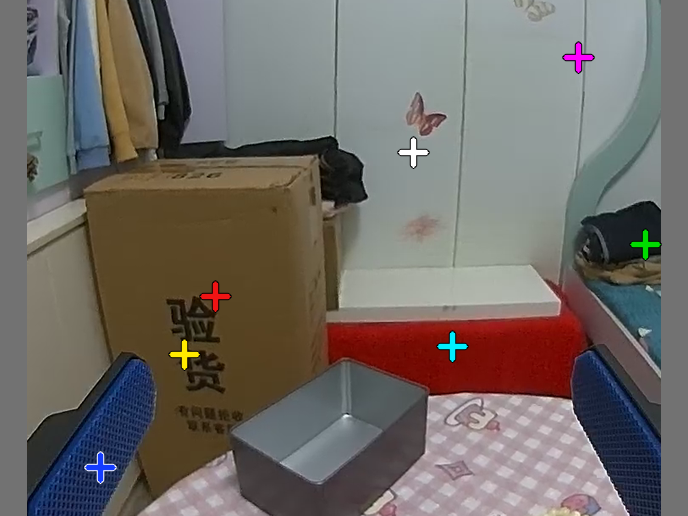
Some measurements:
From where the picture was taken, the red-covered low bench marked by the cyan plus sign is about one hundred forty centimetres away.
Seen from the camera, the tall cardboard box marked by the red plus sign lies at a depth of ninety-nine centimetres.
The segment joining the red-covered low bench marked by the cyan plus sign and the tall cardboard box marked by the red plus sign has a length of seventy centimetres.
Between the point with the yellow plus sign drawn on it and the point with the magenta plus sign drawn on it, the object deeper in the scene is the point with the magenta plus sign drawn on it.
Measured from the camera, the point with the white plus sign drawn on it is one hundred fifty-nine centimetres away.
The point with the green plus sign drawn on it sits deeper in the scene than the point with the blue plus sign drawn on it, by one hundred twenty-nine centimetres.
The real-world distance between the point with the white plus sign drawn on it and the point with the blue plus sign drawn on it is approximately one hundred fifty-eight centimetres.
